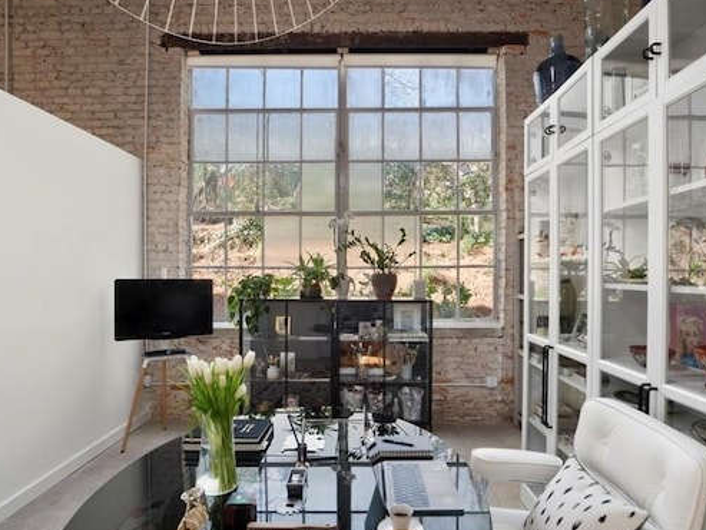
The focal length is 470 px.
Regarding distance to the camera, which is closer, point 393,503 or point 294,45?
point 393,503

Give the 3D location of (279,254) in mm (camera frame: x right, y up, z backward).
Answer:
(-686, 101, -4447)

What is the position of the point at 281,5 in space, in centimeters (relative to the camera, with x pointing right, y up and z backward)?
(-65, 237, -431)

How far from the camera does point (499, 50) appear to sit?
425cm

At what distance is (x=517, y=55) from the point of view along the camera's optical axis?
4.19 meters

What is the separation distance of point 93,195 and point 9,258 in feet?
3.21

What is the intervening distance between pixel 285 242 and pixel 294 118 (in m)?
1.18

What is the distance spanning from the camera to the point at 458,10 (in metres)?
4.21

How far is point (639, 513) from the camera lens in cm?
131

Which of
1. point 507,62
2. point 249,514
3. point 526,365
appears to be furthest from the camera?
point 507,62

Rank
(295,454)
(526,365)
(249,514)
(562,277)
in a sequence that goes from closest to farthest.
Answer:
(249,514)
(295,454)
(562,277)
(526,365)

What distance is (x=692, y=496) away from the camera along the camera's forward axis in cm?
117

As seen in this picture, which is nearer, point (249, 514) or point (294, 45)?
point (249, 514)

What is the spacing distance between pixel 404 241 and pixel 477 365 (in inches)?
52.3

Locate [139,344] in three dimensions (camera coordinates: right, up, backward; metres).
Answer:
(-1.92, -0.72, -4.27)

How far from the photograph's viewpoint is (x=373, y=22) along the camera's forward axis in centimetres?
425

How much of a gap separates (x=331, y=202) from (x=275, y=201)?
0.53 m

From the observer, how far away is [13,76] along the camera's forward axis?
14.4 ft

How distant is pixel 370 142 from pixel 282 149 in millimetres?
831

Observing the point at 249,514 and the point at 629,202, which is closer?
the point at 249,514

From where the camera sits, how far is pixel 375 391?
153 inches

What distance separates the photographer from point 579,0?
413 cm

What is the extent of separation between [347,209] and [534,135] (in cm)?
186
